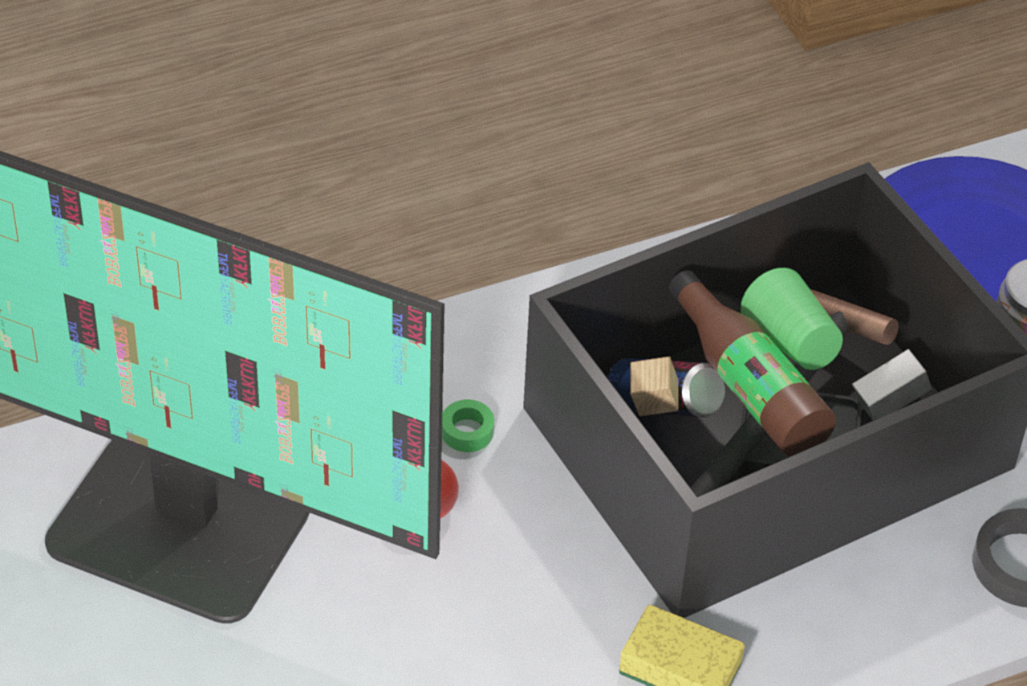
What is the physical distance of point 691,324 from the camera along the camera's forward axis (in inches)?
104.15

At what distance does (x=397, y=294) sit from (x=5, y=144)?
1974 mm

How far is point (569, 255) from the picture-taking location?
382.5cm

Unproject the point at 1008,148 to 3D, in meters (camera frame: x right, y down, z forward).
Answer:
(0.559, -0.219, 2.894)

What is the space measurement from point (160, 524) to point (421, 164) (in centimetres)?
153.3

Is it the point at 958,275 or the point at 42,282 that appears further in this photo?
the point at 958,275

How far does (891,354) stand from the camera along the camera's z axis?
2.678 metres

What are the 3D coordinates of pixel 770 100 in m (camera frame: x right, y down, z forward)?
(0.407, -0.383, 4.063)

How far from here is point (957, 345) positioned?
257.6 cm

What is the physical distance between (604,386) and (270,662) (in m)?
0.405

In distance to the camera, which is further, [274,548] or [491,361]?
[491,361]

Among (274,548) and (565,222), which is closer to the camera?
(274,548)

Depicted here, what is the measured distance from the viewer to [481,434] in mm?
2567

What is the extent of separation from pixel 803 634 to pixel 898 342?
1.273ft

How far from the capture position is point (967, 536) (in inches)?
99.48

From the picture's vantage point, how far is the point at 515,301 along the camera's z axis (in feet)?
8.903

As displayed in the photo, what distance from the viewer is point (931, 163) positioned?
284.9 centimetres
